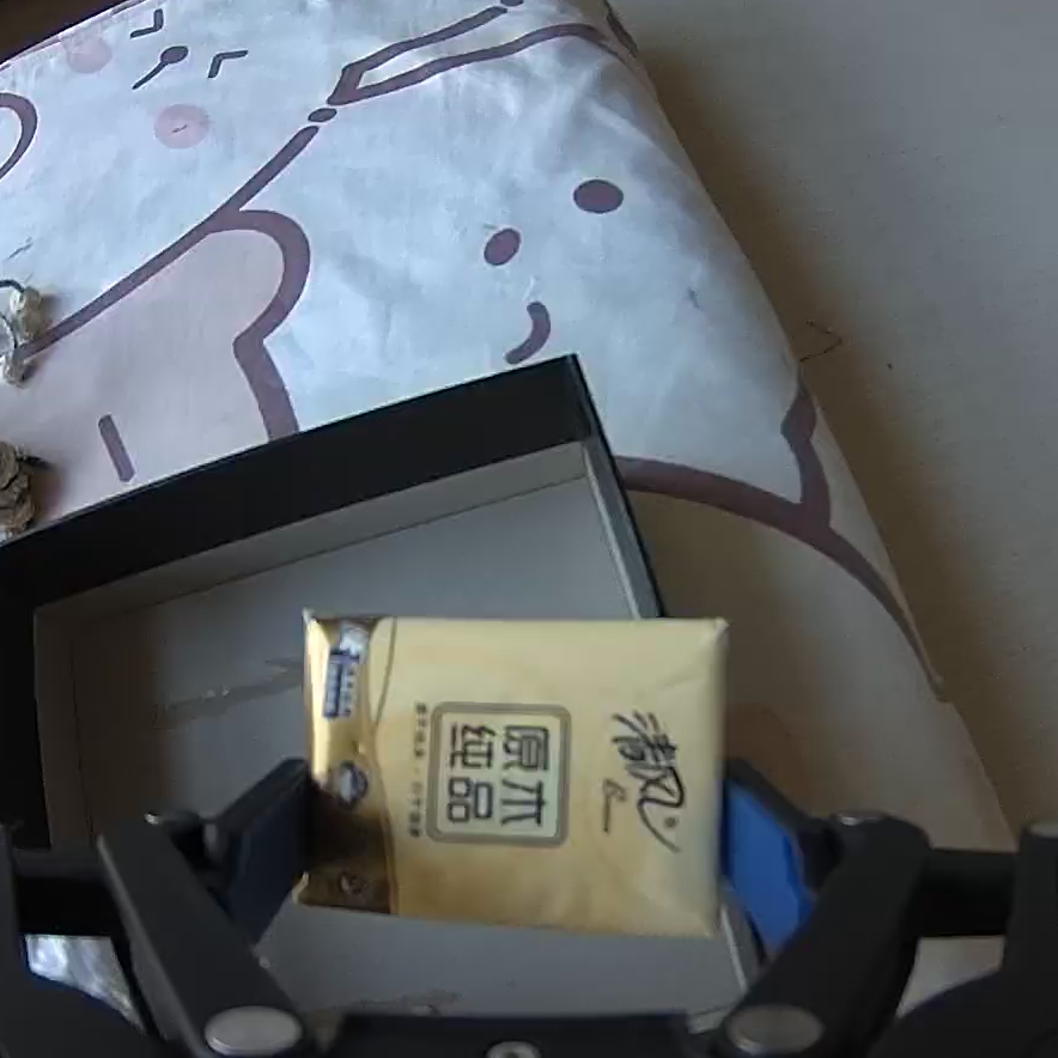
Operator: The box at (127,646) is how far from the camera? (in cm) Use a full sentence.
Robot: The range from the camera to the box at (127,646) is 27.8 cm.
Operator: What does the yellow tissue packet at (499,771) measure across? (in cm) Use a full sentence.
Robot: The yellow tissue packet at (499,771) is approximately 6.0 cm in width.
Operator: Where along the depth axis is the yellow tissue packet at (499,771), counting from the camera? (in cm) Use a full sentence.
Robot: The yellow tissue packet at (499,771) has a depth from the camera of 12.5 cm.
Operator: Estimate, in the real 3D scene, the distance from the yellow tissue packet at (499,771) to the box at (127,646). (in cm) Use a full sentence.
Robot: The straight-line distance between the yellow tissue packet at (499,771) and the box at (127,646) is 20.0 cm.
